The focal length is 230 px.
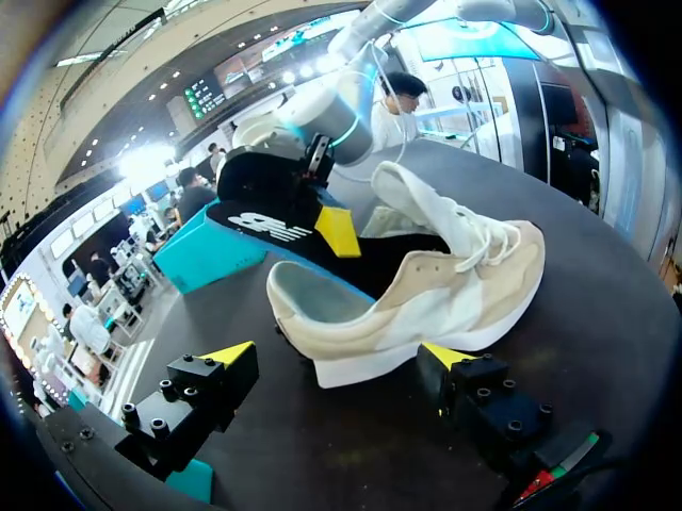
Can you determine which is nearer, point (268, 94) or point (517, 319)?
point (517, 319)

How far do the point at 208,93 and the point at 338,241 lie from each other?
23.536 ft

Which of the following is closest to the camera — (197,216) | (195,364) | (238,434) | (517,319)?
(195,364)

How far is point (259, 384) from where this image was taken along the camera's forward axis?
0.745ft

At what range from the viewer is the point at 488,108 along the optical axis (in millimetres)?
1565

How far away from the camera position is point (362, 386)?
18.9 cm

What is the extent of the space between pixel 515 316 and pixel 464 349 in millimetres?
58

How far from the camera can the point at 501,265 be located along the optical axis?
15.1 centimetres

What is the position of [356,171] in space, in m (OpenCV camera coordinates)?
(0.064, -0.319, 0.763)

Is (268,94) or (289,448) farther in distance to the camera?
(268,94)

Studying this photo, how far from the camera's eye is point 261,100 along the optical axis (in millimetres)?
4777

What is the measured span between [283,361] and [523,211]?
429mm

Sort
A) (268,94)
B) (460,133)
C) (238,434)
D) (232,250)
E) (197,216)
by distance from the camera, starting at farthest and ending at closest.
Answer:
(268,94)
(460,133)
(197,216)
(232,250)
(238,434)

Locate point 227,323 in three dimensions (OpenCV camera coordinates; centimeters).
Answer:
(-19.3, 10.8, 34.8)

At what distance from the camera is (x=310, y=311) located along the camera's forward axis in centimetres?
17.5

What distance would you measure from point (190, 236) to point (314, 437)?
0.460m

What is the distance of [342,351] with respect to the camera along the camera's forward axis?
162mm

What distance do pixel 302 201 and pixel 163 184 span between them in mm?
6706

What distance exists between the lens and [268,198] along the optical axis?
0.695 ft

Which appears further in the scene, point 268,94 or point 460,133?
point 268,94

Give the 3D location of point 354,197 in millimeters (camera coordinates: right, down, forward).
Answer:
(41, -165, 571)

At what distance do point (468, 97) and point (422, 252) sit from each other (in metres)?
4.066

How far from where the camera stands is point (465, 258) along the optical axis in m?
0.142
